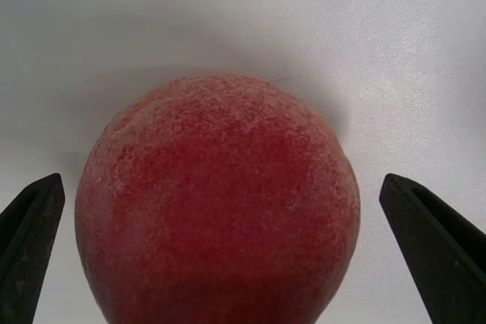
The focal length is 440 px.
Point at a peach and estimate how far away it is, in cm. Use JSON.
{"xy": [215, 239], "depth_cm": 7.9}
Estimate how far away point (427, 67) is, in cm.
13.3
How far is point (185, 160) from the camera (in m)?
0.084
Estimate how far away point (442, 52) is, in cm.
13.1
